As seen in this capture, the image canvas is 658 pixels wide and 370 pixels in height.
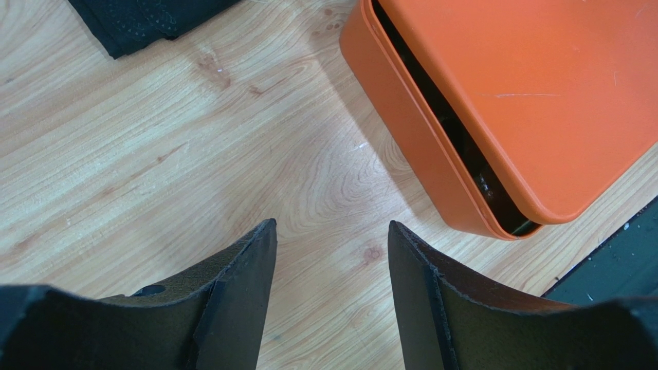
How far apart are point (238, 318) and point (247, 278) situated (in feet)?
0.040

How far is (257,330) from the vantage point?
113 millimetres

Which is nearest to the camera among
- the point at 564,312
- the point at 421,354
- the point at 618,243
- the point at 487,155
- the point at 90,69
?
the point at 564,312

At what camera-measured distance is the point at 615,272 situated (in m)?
0.288

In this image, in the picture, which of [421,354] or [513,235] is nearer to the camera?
[421,354]

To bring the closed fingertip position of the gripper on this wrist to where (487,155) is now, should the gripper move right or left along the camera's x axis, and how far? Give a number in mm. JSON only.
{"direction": "right", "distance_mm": 85}

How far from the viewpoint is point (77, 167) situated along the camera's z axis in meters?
0.204

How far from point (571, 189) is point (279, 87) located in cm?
18.8

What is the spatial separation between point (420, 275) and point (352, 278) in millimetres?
154

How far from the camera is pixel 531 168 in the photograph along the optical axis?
0.178 m

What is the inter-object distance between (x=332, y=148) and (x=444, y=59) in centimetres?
9.5

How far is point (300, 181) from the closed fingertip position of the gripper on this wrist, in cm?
9.0

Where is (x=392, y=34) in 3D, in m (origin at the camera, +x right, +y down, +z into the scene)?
(0.034, -0.088, 0.190)

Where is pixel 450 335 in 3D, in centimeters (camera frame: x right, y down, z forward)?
(2.5, 3.1, 7.0)

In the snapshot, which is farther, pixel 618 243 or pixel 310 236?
pixel 618 243

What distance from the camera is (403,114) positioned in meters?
0.214

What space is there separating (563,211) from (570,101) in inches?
2.53

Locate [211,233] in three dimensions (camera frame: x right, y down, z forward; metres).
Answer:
(-0.081, 0.030, 0.220)

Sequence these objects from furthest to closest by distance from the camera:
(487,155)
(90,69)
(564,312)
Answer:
(90,69) > (487,155) > (564,312)

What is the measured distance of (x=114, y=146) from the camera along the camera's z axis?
0.683 feet

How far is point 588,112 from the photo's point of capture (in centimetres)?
19.1

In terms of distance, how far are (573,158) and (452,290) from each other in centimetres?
16.0

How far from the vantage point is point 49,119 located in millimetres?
201

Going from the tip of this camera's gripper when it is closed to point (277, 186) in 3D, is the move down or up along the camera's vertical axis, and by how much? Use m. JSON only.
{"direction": "up", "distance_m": 0.020}

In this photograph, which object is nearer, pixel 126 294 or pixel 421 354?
pixel 421 354

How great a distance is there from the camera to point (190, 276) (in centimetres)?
8.4

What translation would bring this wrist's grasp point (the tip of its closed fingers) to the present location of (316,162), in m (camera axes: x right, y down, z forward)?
(-0.011, -0.037, 0.086)
